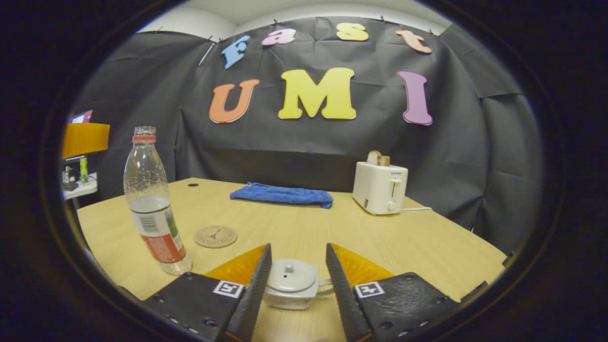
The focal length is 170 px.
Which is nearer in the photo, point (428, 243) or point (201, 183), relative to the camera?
point (428, 243)

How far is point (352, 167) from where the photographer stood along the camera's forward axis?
653mm

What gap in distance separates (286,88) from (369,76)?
40.9 centimetres

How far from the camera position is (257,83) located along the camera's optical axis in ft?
2.390

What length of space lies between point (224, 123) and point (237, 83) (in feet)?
0.957

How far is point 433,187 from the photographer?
1.809ft

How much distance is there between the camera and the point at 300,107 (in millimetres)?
686

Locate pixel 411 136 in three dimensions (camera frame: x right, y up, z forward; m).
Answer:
(0.462, 0.170, 0.559)

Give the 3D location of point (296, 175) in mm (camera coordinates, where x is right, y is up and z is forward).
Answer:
(-31, -22, 707)

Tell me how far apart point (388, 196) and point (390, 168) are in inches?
3.67

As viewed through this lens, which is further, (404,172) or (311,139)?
(311,139)

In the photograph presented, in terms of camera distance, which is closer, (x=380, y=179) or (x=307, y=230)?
(x=307, y=230)

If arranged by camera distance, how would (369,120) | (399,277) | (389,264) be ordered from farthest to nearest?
(369,120) > (389,264) > (399,277)

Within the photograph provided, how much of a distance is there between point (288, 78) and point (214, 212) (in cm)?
75.4

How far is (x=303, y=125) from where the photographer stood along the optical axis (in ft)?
2.247

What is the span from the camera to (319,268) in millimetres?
207

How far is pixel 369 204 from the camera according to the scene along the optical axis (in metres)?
0.449

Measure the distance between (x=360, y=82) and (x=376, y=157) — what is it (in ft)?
1.373

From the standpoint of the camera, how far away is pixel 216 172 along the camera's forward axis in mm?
785

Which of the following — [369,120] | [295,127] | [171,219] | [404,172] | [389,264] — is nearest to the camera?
[171,219]

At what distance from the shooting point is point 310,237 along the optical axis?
31.1cm

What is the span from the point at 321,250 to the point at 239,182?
621 mm

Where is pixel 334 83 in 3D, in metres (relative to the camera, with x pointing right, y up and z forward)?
(0.145, 0.461, 0.636)
